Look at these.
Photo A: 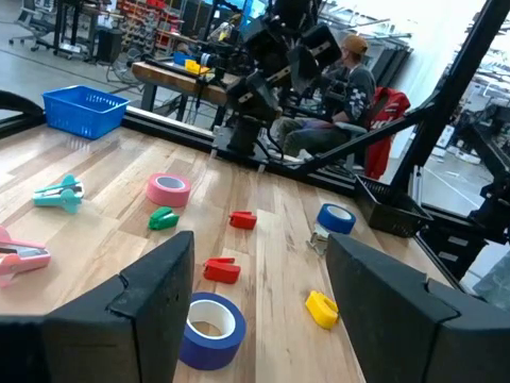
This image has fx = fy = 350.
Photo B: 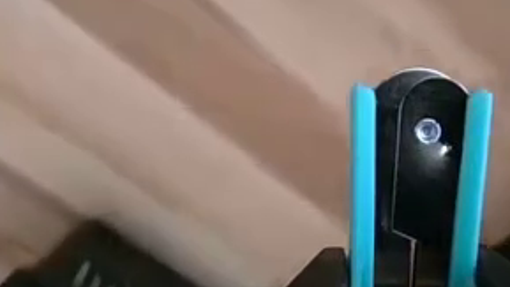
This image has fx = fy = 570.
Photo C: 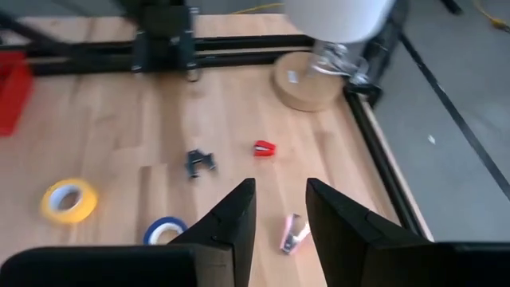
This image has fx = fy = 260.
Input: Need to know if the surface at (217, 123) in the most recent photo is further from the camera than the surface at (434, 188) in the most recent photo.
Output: No
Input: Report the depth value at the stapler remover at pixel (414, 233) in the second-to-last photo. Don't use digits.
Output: Ten centimetres
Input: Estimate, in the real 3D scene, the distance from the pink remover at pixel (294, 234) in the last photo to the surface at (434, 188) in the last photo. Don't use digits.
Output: One hundred forty-seven centimetres
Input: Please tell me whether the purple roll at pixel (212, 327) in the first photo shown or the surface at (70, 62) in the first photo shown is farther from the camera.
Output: The surface at (70, 62) in the first photo shown
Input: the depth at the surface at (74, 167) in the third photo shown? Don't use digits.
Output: Forty-two centimetres
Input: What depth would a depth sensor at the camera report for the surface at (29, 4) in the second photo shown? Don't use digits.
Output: Twenty-four centimetres
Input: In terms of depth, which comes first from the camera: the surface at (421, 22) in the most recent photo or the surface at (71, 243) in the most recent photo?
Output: The surface at (71, 243) in the most recent photo
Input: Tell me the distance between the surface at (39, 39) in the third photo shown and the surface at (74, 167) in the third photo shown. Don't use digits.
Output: Twenty-four centimetres
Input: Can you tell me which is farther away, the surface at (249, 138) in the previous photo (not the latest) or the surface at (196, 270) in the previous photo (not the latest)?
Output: The surface at (196, 270) in the previous photo (not the latest)
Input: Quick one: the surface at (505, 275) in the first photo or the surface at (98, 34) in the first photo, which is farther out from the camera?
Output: The surface at (98, 34) in the first photo
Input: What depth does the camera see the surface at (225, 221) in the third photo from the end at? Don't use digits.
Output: Fifty-two centimetres
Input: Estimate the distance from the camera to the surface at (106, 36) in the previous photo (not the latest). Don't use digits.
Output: Twenty-four centimetres
